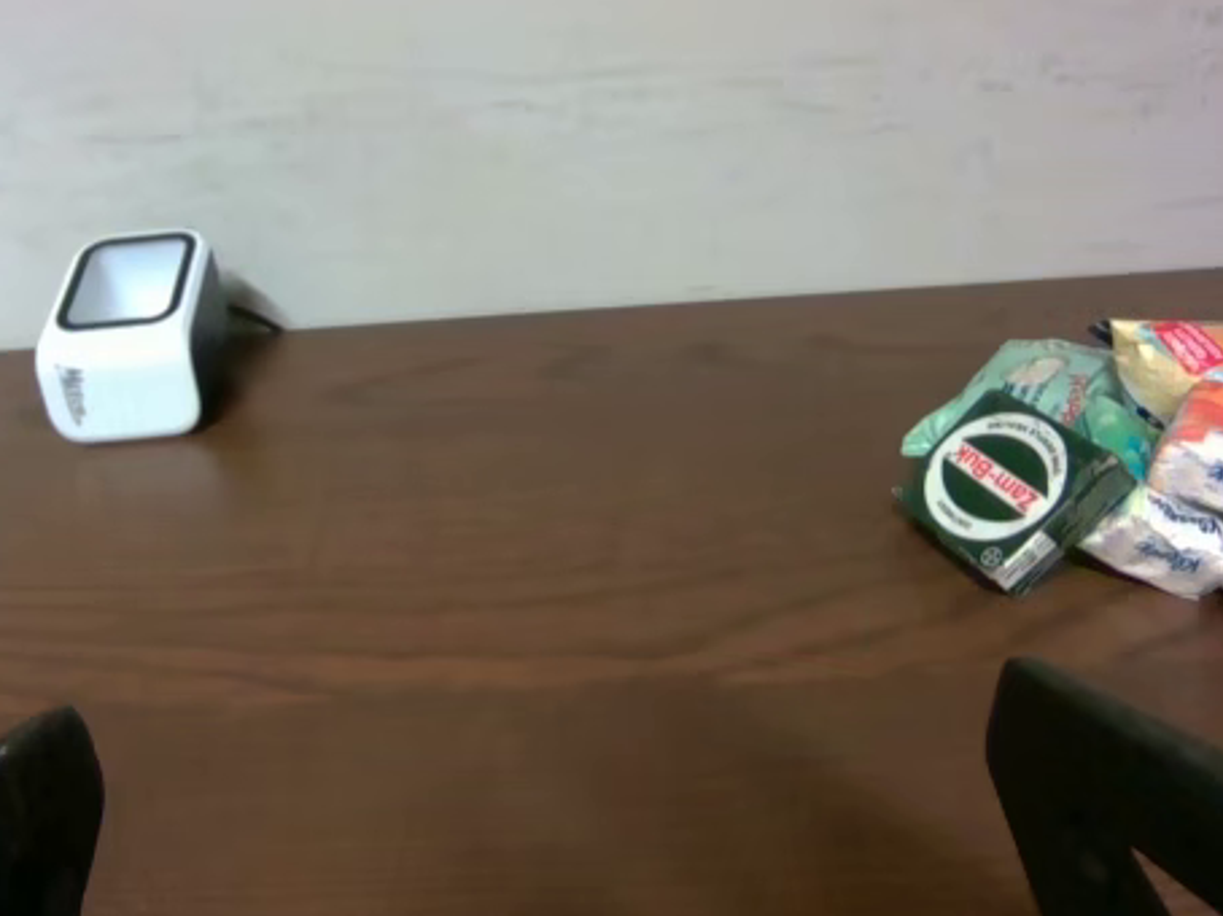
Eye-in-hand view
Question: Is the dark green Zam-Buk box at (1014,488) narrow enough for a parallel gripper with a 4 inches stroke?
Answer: Yes

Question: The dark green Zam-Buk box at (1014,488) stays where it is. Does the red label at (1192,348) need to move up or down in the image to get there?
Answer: down

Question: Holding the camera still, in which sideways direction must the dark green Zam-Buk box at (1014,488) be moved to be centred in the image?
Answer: left

